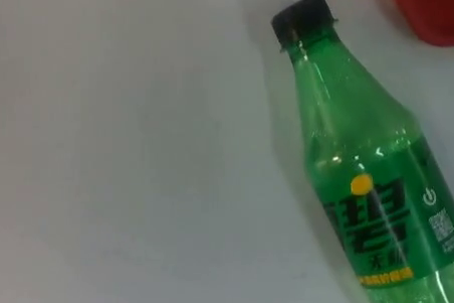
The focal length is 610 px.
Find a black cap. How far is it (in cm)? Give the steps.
Pixel: (306, 15)
Edges: (275, 32), (328, 6)
Size in the image = √((328 - 275)² + (32 - 6)²) = 59 px
Real size ≈ 2.9 cm
Depth = focal length × real size / size in the image = 610 × 2.9 / 59 = 30.0 cm
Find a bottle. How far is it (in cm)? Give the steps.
Pixel: (385, 196)
Edges: (344, 247), (451, 196)
Size in the image = √((451 - 344)² + (247 - 196)²) = 119 px
Real size ≈ 6.0 cm
Depth = focal length × real size / size in the image = 610 × 6.0 / 119 = 30.8 cm
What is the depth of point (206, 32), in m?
0.334
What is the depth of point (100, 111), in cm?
32.5
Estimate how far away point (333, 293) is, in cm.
35.0
